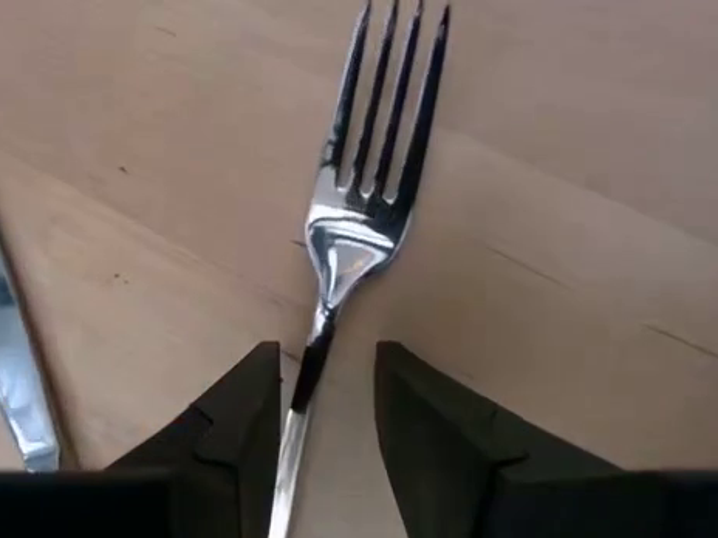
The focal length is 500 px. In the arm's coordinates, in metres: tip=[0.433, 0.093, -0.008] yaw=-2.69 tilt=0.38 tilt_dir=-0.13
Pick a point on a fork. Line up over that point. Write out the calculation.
Fork: at (353, 235)
Spot straight below the gripper: (335, 362)
Error right in the picture ≈ 0.005 m
Error up in the picture ≈ 0.029 m
Picture right, in the arm's axes = (cos(yaw), sin(yaw)) = (cos(-2.69), sin(-2.69)) = (-0.900, -0.436)
Picture up, in the arm's axes = (-sin(yaw), cos(yaw)) = (0.436, -0.900)
Move = error right × picture right + error up × picture up = 0.005 × (-0.900, -0.436) + 0.029 × (0.436, -0.900) = (0.008, -0.028) m
New position = tip + move = (0.433, 0.093) + (0.008, -0.028) = (0.441, 0.065) m
Distance to move = √(0.008² + (-0.028)²) = 0.029 m
Lined up before the move (within 0.02 m)? 0.029 ≥ 0.02, so no
